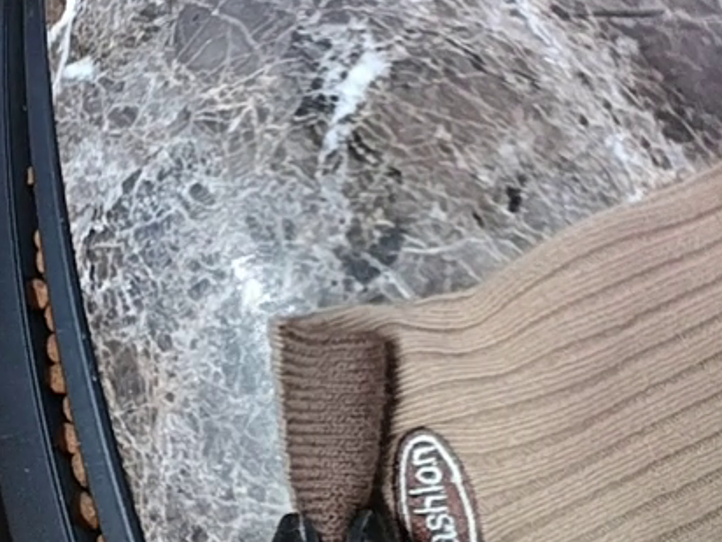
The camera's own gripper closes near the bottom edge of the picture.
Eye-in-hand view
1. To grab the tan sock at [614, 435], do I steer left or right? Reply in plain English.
The side of the gripper that the tan sock at [614, 435] is on is the right.
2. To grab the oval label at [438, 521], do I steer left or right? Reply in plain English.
The side of the gripper that the oval label at [438, 521] is on is the right.
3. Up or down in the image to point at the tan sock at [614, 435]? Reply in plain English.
To face the tan sock at [614, 435] head-on, the arm should shift in its camera frame up.
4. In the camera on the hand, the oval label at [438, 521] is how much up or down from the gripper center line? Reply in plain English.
In the tool frame, the up-or-down offset from the tool line to the oval label at [438, 521] is 0.5 centimetres up.
